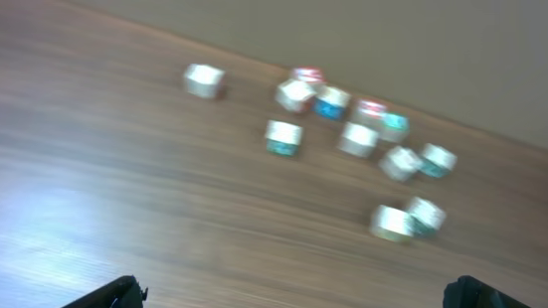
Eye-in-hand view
> Which way should the camera turn, left or right, for the cat cube at pixel (x=439, y=158) to leave the frame before whatever is at the centre of the current view does?
left
> Which way should the pale cube at pixel (x=401, y=163) slide to reach the nearer side edge of the photo, right or left?
right
